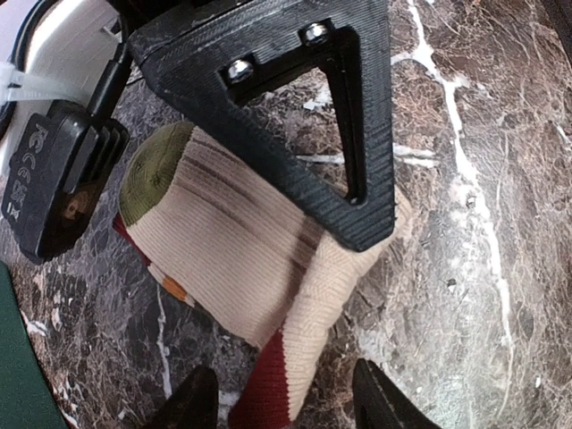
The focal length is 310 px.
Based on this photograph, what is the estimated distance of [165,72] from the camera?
0.202 ft

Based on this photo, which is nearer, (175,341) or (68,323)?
(175,341)

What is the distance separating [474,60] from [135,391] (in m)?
0.27

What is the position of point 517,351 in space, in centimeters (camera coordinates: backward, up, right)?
(-10.2, -6.3, 11.1)

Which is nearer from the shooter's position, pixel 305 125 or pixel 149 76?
pixel 149 76

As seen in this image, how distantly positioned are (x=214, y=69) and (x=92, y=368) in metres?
0.19

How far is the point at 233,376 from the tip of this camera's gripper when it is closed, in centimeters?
5.2

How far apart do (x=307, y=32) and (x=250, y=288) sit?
0.10 m

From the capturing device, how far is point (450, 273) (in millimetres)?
120

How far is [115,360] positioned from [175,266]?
78 millimetres

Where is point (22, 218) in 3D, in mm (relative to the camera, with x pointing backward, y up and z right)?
(-71, -1, -78)

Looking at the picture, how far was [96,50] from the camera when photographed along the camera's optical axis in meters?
0.08

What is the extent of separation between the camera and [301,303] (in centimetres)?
9.1

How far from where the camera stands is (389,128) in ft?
0.26

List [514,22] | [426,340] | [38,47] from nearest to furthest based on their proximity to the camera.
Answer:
[38,47], [426,340], [514,22]

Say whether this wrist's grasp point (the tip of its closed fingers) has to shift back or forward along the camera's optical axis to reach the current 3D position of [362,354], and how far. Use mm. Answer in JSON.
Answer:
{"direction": "forward", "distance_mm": 29}

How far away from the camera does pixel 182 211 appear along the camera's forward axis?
141 millimetres

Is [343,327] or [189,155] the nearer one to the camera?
[343,327]

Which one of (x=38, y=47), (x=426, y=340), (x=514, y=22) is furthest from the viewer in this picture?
(x=514, y=22)

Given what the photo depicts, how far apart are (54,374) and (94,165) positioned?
183mm

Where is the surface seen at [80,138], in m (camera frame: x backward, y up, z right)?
(-0.070, 0.021, -0.054)

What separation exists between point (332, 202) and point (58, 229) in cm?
8.6

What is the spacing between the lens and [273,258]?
127mm

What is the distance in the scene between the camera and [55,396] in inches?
6.06

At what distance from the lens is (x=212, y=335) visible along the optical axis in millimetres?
139

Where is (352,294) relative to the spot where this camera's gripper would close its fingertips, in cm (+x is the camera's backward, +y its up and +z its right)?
(-3.6, 2.0, 3.0)

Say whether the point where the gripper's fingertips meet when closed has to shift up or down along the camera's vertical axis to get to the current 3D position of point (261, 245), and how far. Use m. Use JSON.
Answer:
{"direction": "up", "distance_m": 0.042}
